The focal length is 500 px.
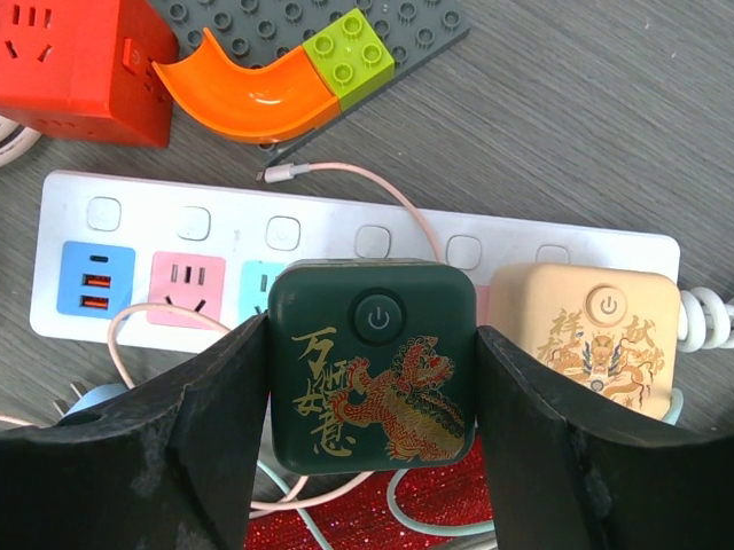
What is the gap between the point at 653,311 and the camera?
16.8 centimetres

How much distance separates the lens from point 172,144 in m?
0.262

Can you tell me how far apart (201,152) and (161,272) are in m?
0.070

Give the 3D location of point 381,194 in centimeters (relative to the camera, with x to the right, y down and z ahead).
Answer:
(0.8, -4.2, 25.9)

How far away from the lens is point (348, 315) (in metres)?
0.130

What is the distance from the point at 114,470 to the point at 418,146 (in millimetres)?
225

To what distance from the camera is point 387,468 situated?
0.133 metres

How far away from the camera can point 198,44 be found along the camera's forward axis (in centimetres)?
24.8

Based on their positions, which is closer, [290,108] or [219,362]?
[219,362]

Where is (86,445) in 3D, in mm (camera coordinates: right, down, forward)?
(-32, 19, 56)

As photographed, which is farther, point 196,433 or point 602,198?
point 602,198

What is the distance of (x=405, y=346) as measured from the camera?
0.131 metres

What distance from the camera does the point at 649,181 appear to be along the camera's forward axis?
0.256 m

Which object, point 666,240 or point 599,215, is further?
point 599,215

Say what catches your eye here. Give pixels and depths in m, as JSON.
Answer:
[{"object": "cluttered table", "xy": [640, 115], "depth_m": 0.256}]

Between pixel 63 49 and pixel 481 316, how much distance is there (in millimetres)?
208

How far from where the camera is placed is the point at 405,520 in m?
0.219
